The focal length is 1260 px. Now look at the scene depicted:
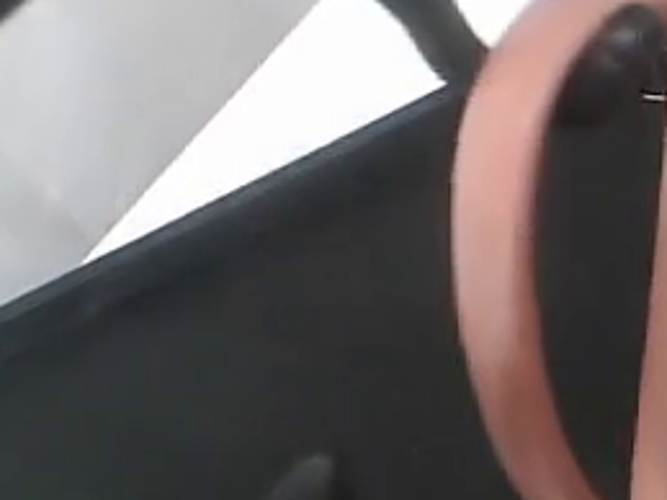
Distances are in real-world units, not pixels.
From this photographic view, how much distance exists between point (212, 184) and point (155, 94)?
73 mm

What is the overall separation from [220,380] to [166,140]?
1.575 ft

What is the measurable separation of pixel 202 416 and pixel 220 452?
13mm

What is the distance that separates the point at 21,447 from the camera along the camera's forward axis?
0.296 m

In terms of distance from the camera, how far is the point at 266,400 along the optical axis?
0.877ft

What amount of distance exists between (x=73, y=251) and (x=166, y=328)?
1.463ft

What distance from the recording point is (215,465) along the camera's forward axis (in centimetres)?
26.1

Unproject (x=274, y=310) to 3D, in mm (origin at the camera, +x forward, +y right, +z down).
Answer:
(285, -13, 13)

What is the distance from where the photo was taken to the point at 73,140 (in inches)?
28.09

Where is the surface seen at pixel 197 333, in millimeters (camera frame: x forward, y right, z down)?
(293, -30, 19)

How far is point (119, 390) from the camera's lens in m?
0.294

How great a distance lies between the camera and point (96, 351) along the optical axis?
30.7 centimetres

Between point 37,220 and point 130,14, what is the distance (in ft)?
0.400

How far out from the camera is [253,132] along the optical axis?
27.60 inches

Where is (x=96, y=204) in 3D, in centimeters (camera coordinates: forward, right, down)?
(73.2, -13.0, -2.5)

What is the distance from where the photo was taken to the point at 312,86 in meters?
0.701

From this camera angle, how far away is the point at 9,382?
0.316m
